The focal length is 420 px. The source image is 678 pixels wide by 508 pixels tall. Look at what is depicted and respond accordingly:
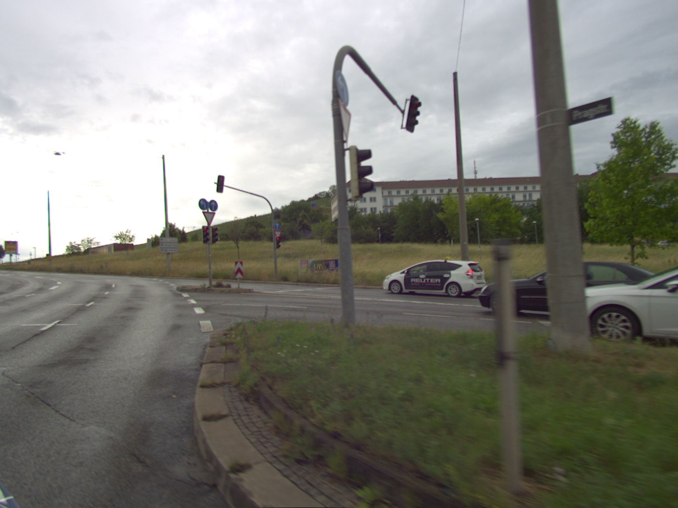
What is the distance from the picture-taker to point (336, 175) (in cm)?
719

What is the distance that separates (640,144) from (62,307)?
86.9 feet

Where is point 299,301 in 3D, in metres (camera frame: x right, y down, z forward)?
(-1.68, 1.94, 17.71)

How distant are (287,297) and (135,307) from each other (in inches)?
285

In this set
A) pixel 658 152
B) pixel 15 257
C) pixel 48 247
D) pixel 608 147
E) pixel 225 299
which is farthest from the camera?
pixel 15 257

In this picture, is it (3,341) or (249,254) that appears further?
(249,254)

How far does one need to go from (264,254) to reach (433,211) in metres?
30.9

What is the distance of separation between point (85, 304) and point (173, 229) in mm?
44812

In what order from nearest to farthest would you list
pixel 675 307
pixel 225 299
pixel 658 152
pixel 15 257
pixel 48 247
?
pixel 675 307 < pixel 225 299 < pixel 658 152 < pixel 48 247 < pixel 15 257

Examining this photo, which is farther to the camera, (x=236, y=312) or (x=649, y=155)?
(x=649, y=155)

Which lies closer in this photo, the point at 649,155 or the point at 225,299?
the point at 225,299

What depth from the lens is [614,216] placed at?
823 inches

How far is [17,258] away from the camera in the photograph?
239 ft

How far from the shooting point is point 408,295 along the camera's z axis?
64.2ft

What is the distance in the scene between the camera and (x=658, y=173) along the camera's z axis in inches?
810

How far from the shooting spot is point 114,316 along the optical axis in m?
12.4

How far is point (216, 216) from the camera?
20803mm

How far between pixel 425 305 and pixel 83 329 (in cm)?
1145

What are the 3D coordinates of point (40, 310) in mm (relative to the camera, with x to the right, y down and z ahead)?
(-10925, 2001, 14682)

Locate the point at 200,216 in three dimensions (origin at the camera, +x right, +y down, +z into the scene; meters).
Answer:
(-6.71, -1.79, 19.98)

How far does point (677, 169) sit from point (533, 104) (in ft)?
79.2

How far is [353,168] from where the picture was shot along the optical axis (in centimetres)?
702

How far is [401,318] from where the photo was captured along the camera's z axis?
1148cm
